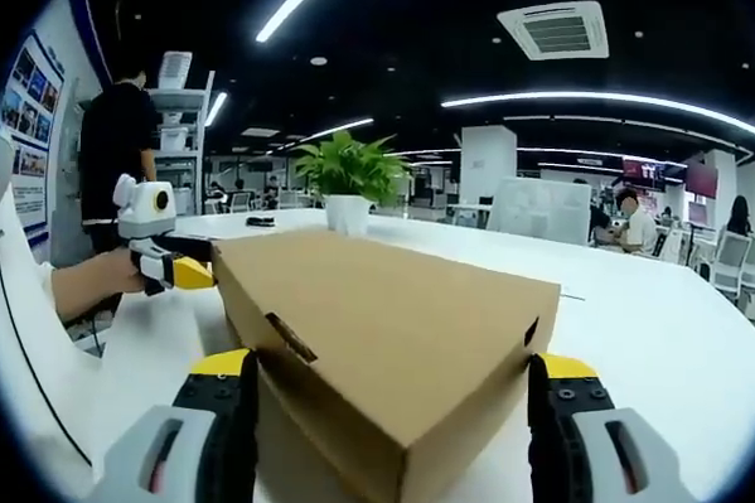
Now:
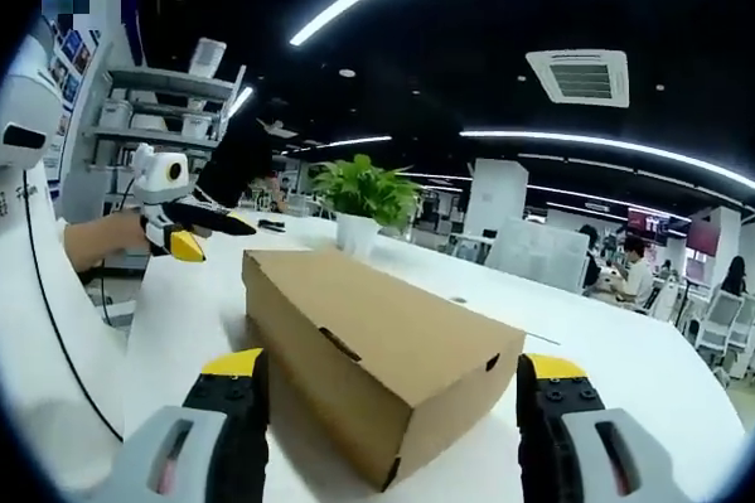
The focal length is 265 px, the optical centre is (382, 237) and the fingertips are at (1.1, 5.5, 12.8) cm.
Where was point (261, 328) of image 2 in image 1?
[240, 328]
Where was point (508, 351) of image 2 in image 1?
[548, 310]
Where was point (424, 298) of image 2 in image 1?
[434, 263]
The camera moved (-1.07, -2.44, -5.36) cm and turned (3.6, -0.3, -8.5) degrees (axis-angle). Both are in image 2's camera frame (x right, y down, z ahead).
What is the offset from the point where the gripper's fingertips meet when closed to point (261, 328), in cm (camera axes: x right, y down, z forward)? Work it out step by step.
Match in image 1: (240, 328)
Lens distortion: too large to triangulate
Estimated depth ≈ 26.4 cm
Right of the camera ≈ -13.7 cm
Down from the camera ≈ 10.2 cm
From the fingertips = (right, down, depth) - fingertips = (-13.7, 10.2, 26.4) - (1.1, 5.5, 12.8) = (-14.8, 4.7, 13.6) cm
Would the fingertips close on that exact spot? no
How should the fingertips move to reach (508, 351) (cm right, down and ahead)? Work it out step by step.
Match in image 1: (548, 310)
Lens distortion: noticeable, but triangulation still works here
Without the rotation = (548, 310) rotated by (-3.6, 0.3, 8.5) degrees = (540, 353)
Shift in x = 540 - 508 = 32 px
Pixels from centre = 540 - 382 = 158 px
Depth = (focal length × move right - pixels from centre × move ahead) / shift = (265 × (-1.07) - 158 × (-5.36)) / 32 = (-283.55 - (-846.88)) / 32 = 563.33 / 32 = 17.6 cm
Right of the camera ≈ 9.8 cm
Down from the camera ≈ 8.8 cm
From the fingertips = (right, down, depth) - fingertips = (9.8, 8.8, 17.6) - (1.1, 5.5, 12.8) = (8.7, 3.3, 4.8) cm
Would the fingertips close on that exact spot? no
